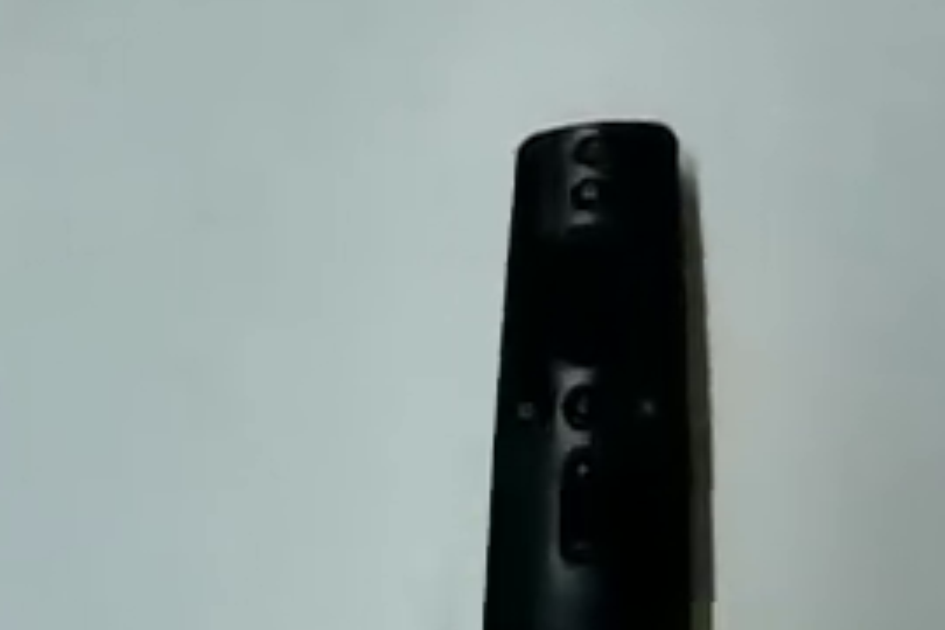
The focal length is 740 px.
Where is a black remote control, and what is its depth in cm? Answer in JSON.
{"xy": [589, 579], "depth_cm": 11.2}
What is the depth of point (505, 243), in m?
0.171
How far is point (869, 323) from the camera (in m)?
0.146
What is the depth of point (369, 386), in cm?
16.3
